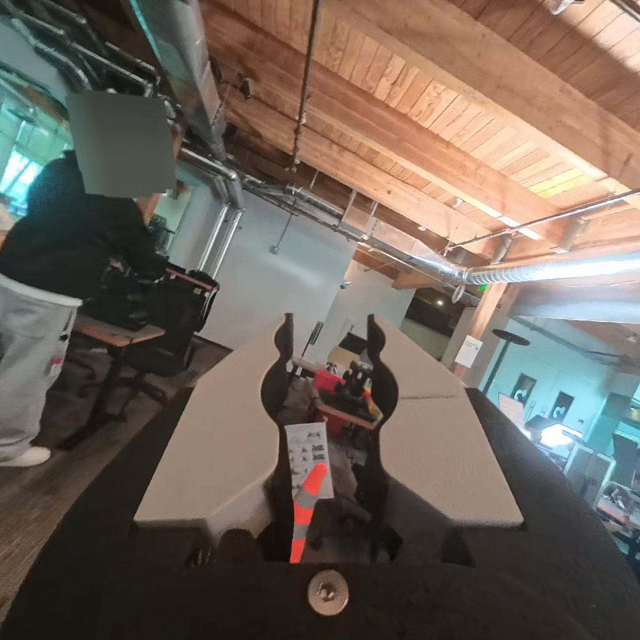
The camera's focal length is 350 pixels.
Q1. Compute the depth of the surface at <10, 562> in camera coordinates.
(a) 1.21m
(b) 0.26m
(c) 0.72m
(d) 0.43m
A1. (a)

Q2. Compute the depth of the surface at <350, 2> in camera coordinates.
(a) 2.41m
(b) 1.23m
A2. (a)

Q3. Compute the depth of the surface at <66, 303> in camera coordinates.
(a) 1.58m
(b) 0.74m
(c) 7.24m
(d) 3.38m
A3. (a)

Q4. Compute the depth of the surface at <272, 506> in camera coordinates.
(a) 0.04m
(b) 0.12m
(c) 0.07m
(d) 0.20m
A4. (c)

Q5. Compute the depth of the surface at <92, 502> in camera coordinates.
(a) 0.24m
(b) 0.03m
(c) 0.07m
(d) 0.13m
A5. (c)

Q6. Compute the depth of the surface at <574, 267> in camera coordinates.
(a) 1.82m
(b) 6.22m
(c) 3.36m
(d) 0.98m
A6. (c)

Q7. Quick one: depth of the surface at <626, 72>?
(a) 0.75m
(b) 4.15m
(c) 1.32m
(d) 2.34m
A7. (d)

